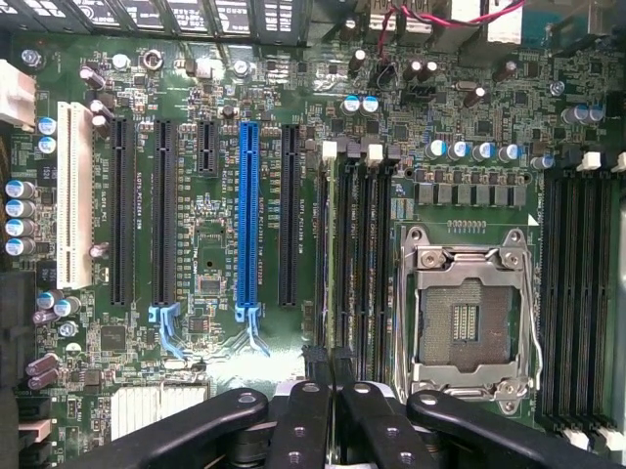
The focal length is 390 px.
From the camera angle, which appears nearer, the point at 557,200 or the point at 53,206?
the point at 53,206

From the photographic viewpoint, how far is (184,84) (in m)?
0.191

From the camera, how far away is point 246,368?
0.198m

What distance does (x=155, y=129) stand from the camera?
0.609 ft

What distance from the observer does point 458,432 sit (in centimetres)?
8.5

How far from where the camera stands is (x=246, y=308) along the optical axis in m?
0.188

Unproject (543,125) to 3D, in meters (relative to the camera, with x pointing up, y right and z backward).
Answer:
(0.062, 0.127, -0.209)

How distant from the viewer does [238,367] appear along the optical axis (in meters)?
0.198

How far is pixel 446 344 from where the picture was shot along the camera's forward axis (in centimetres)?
20.4

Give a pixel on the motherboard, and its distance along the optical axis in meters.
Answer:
(214, 244), 0.195 meters

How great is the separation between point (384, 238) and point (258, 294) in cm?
7.1

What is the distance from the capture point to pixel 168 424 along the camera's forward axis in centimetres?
8.1

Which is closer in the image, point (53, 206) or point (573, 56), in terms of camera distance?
point (53, 206)

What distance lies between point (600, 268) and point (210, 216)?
0.213 m

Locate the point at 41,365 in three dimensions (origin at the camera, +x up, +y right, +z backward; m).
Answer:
(-0.061, -0.129, -0.181)

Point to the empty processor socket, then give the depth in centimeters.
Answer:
[469, 318], 20.5 centimeters

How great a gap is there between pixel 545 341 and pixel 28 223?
0.897ft

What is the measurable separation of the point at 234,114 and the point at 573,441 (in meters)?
0.244

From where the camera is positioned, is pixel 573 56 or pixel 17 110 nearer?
pixel 17 110
